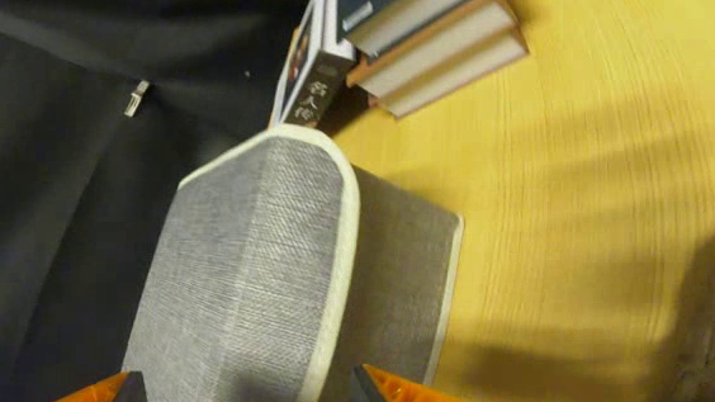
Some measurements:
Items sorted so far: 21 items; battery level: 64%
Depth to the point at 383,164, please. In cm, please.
Roughly 44.1 centimetres.

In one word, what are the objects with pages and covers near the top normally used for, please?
Reading

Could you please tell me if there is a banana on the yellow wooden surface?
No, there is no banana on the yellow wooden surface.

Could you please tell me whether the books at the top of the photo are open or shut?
Shut

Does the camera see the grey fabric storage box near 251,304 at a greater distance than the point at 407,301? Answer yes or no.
No.

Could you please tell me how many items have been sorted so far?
So far, 21 items have been sorted.

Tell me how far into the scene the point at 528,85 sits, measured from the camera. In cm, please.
Roughly 32.8 centimetres.

